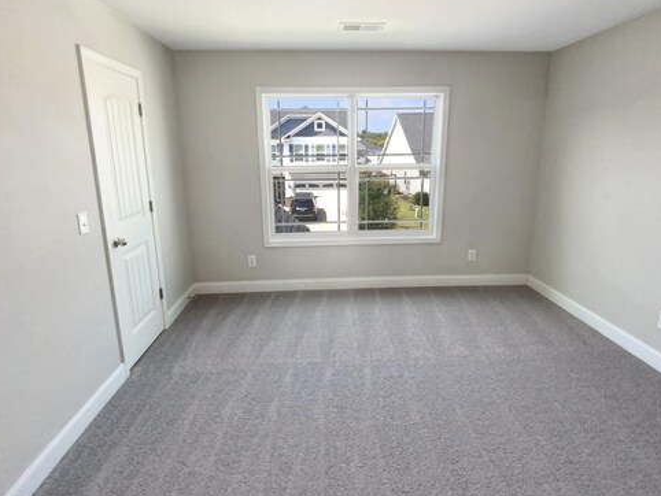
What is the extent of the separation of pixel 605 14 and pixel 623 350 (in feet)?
7.62

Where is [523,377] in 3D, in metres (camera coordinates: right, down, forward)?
(1.25, 0.83, 2.33)

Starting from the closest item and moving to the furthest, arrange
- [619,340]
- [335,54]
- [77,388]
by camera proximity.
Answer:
[77,388]
[619,340]
[335,54]

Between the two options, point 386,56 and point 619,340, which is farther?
point 386,56

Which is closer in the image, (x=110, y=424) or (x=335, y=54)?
(x=110, y=424)

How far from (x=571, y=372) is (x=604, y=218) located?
1.22 metres

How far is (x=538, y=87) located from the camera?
323 cm

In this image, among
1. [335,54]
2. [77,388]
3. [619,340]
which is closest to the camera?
[77,388]

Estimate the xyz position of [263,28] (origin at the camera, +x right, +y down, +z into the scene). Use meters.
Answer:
(-0.48, -1.61, 2.48)

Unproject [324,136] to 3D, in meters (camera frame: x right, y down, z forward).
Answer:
(-0.06, -1.12, 3.43)

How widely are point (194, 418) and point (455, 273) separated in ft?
9.11

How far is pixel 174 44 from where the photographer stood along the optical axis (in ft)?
9.46

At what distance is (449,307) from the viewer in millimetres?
3301

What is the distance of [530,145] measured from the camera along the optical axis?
3.37m

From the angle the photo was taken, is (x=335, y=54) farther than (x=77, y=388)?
Yes

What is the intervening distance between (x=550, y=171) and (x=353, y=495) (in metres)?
3.15

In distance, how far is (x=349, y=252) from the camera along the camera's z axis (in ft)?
12.0

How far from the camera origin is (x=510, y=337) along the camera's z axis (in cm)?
279

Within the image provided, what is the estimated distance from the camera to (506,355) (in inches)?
101

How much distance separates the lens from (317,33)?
2610mm

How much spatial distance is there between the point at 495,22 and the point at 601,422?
101 inches

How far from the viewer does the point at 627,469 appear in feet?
5.48

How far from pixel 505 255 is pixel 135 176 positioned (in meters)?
3.48
